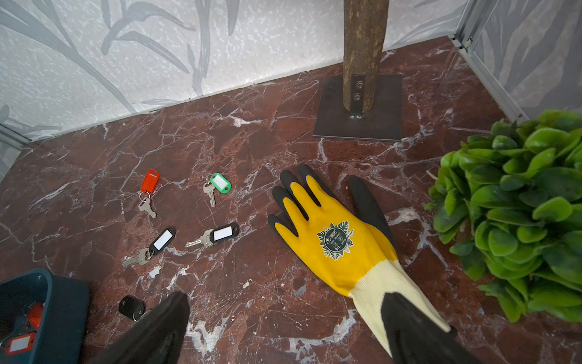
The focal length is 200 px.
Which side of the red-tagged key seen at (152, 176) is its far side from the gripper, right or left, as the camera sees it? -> left
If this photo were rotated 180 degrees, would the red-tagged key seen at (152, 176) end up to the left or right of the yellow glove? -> right
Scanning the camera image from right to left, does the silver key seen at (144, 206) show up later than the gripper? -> yes
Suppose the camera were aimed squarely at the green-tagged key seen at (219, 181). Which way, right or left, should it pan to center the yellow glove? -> right
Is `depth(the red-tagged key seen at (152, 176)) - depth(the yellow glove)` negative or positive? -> positive
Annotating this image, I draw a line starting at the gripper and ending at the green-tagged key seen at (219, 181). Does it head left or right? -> left
